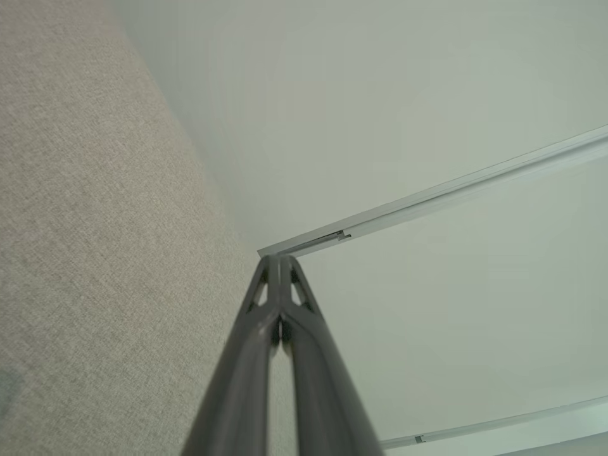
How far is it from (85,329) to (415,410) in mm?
1336

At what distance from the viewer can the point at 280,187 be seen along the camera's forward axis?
76.4 cm

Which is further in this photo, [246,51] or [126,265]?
[246,51]

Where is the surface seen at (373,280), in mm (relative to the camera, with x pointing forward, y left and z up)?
(915, -201, -155)

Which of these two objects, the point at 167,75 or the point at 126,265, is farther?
the point at 167,75

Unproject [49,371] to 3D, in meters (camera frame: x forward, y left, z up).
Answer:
(0.134, 0.120, -0.068)

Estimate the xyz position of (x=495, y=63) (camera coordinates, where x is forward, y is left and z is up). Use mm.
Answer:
(657, -389, 335)

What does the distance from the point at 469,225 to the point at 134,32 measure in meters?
0.89

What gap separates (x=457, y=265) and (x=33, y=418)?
3.115ft

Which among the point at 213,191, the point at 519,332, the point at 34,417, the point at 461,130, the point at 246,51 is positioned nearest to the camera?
the point at 34,417

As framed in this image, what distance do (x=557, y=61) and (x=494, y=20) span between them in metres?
0.16

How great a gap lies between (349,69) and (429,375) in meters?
1.02

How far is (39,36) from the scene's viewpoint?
0.20 m

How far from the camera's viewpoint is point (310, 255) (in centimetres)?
87.6

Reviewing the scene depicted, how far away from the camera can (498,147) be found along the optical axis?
28.98 inches

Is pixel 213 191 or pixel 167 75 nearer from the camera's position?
pixel 213 191

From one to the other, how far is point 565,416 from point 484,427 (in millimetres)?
286

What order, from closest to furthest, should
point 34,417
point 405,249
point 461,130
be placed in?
point 34,417 → point 461,130 → point 405,249

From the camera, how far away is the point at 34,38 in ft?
0.65

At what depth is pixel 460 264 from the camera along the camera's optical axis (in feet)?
2.93

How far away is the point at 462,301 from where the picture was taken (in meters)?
0.95

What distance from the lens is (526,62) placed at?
65.8cm

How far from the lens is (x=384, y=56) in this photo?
2.117 feet
